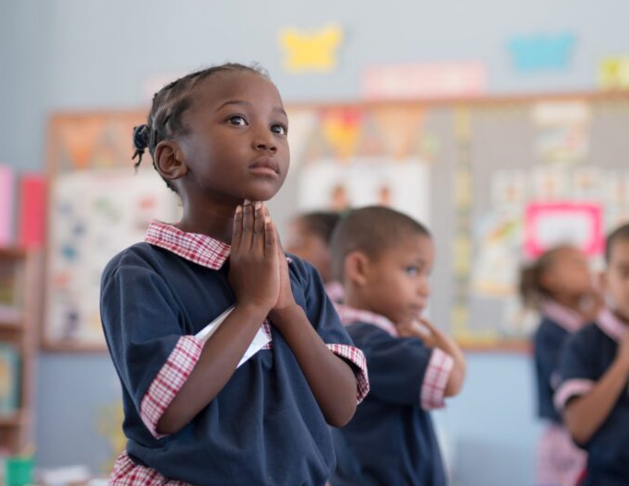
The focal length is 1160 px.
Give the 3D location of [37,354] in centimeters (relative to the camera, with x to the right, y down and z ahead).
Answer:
(-131, 53, 552)

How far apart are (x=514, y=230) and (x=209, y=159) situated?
12.3 ft

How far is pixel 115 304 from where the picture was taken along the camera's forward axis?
4.53ft

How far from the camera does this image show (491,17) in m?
5.22

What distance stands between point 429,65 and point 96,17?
5.53 ft

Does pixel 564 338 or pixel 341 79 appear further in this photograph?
pixel 341 79

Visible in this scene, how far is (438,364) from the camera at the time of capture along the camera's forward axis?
197cm

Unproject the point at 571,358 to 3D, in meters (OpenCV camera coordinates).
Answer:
(0.54, 0.24, 2.44)

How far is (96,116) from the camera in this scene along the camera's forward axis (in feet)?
18.3

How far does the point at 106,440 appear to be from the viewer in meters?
5.38

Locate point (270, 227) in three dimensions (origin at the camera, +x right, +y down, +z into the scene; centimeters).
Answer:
(-5, -2, 141)

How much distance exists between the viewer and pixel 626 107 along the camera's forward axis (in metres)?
4.99

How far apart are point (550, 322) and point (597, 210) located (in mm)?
1394

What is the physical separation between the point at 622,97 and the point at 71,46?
8.69 feet

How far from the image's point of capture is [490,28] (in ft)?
17.1

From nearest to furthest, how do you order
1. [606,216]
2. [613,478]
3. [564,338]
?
[613,478]
[564,338]
[606,216]

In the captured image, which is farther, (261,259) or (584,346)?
(584,346)

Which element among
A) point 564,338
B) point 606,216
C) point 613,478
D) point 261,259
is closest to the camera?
point 261,259

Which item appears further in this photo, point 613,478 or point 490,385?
point 490,385

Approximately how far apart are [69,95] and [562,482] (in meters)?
3.15

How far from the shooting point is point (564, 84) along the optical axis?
511 centimetres

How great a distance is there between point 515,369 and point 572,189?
823mm

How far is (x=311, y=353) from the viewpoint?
1.43m
